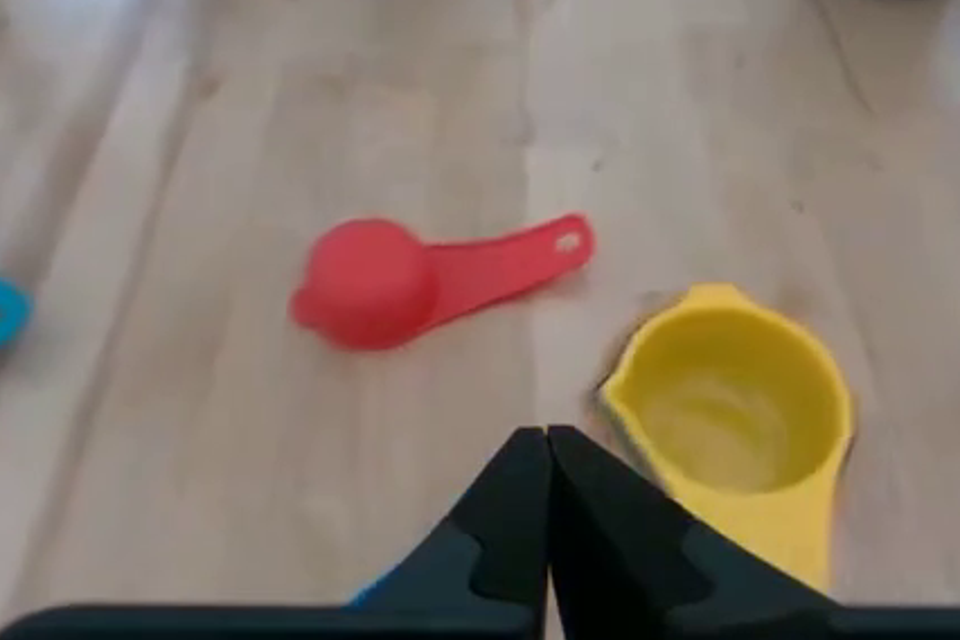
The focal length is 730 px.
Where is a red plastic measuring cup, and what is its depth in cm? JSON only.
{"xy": [388, 285], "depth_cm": 30.7}
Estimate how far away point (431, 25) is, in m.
0.448
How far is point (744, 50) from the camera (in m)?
0.421
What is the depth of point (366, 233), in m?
0.317
